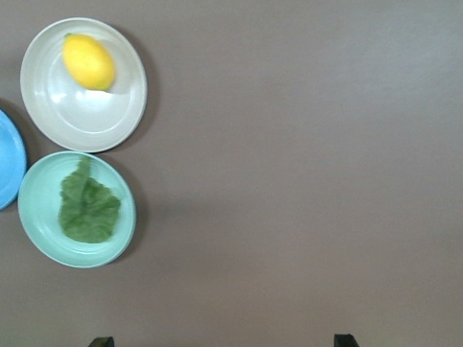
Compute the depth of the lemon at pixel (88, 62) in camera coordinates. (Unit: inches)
about 20.3 in
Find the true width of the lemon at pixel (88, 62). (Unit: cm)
about 6.7 cm
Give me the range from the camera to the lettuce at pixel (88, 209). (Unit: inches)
about 23.9 in
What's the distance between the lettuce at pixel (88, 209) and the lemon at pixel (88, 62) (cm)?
about 22.9 cm
